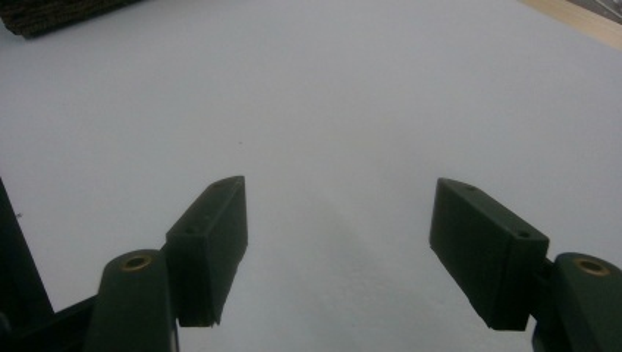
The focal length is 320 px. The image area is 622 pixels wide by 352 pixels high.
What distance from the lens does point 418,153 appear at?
241 mm

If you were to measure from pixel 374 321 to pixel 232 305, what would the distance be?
8.1 centimetres

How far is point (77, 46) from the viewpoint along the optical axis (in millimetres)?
297

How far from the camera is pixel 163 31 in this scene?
0.312m

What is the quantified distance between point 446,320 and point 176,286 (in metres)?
0.163

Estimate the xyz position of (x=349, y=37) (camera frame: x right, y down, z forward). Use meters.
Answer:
(0.039, -0.137, 0.315)

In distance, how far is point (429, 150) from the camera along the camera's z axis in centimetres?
24.2

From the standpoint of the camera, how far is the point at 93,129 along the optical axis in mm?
245

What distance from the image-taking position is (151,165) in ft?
0.752

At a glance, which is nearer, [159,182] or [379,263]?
[379,263]

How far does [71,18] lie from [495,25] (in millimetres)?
425

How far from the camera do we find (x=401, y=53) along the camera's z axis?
0.996 ft

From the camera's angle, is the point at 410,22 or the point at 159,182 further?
the point at 410,22

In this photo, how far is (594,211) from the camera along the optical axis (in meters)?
0.217

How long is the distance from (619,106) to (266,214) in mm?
311

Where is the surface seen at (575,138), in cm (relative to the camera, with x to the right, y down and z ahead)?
(21.1, -3.0, 25.1)

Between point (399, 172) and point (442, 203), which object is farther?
point (399, 172)

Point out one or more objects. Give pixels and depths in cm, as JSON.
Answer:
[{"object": "basket", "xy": [59, 16], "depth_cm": 30.0}]
